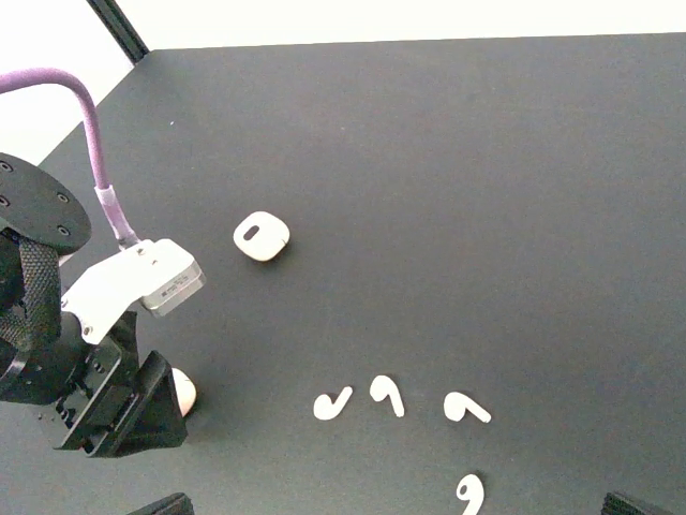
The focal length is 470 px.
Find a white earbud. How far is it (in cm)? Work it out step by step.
Pixel: (458, 402)
Edges: (444, 406), (480, 407)
Size in pixels = √((480 − 444)² + (407 − 406)²) = 36 px
True size ≈ 2.5 cm
Distance from the camera = focal length × true size / size in pixels = 470 × 2.5 / 36 = 32.6 cm
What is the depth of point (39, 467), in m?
0.376
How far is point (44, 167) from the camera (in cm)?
65.1
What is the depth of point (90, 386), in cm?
25.4
